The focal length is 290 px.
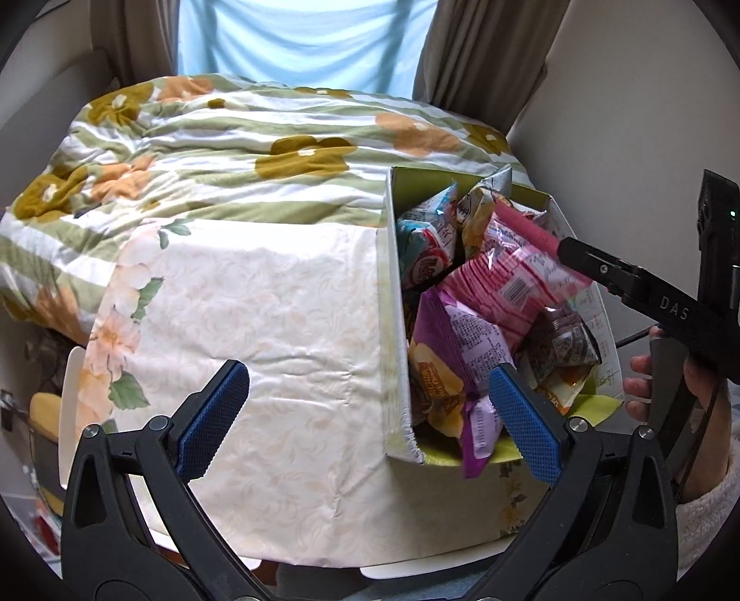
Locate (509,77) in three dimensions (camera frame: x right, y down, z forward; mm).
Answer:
(650, -966, 942)

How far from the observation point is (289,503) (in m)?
0.213

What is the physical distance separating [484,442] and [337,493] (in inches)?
6.60

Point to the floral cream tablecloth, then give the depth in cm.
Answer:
[259, 333], 30.0 cm

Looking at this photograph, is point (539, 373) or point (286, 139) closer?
point (539, 373)

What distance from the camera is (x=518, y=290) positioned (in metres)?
0.204

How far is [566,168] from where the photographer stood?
818 millimetres

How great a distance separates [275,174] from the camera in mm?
661

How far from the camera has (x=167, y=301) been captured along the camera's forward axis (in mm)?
292

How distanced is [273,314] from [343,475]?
194 mm

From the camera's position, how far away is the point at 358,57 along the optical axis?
982 millimetres

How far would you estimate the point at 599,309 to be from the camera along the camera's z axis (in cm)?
25.2

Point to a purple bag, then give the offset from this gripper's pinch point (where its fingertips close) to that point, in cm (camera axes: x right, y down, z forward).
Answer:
(458, 352), offset (5.8, 0.9, 4.5)

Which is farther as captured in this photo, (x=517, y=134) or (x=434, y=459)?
(x=517, y=134)

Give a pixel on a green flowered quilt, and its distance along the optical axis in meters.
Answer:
(222,148), 0.702 meters

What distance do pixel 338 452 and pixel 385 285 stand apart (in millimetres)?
177

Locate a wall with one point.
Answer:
(625, 116)

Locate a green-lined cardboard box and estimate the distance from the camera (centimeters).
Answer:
[392,296], 23.0 centimeters

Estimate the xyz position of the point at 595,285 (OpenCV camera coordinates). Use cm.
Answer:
(27.0, 0.1, 26.2)

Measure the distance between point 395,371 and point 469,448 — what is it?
0.259 ft

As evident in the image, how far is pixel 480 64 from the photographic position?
0.924m

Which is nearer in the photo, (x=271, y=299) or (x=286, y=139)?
(x=271, y=299)
